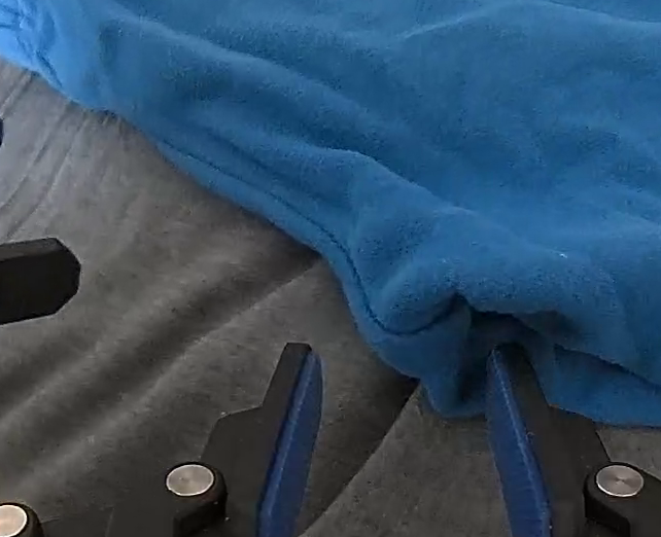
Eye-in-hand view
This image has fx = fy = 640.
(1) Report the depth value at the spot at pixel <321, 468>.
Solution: Approximately 5.4 inches.
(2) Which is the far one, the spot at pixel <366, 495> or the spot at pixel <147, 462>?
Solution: The spot at pixel <147, 462>.
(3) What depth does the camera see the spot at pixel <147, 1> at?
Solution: Approximately 6.8 inches.
